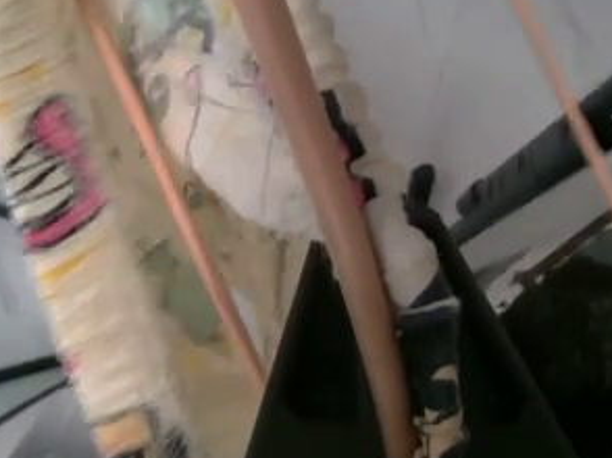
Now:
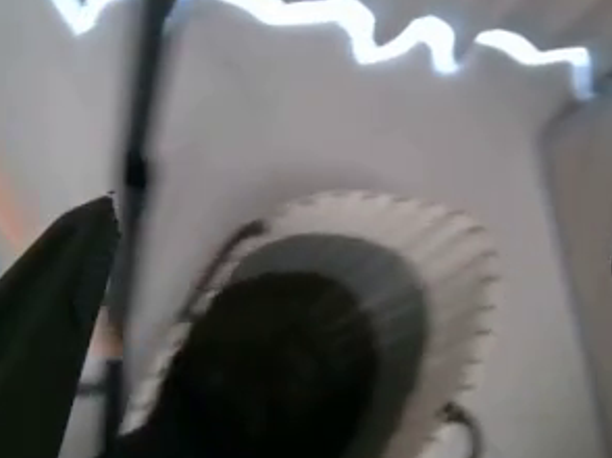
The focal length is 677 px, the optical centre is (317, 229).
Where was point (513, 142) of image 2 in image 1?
out of view
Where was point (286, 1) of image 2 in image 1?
out of view
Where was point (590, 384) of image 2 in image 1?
out of view
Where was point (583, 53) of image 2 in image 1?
out of view
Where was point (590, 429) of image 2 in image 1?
out of view
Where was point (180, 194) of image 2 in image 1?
[494, 150]
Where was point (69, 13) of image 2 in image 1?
out of view
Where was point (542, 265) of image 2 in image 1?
out of view
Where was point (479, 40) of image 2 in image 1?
out of view
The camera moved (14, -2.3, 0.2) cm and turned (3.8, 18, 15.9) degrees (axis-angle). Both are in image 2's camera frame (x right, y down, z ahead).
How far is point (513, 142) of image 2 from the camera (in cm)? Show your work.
In image 1: out of view, so can't triangulate
Estimated depth ≈ 146.7 cm
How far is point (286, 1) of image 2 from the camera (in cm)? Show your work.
In image 1: out of view, so can't triangulate
Estimated depth ≈ 134.5 cm
